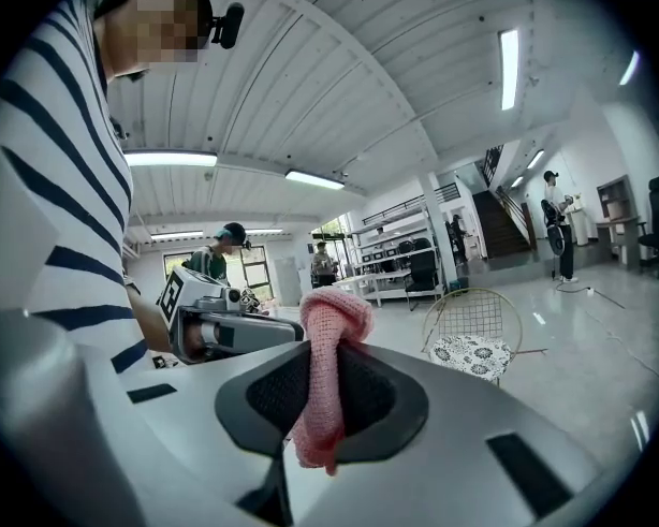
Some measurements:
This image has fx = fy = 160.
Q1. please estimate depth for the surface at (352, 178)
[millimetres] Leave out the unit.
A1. 3289

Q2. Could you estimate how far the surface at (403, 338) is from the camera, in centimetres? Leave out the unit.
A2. 186.6

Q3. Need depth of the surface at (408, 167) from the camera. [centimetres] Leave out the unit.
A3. 312.1

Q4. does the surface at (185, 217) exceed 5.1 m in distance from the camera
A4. no

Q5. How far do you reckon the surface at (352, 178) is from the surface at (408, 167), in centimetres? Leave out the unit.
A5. 130.7

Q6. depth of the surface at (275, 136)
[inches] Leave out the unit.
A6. 68.9

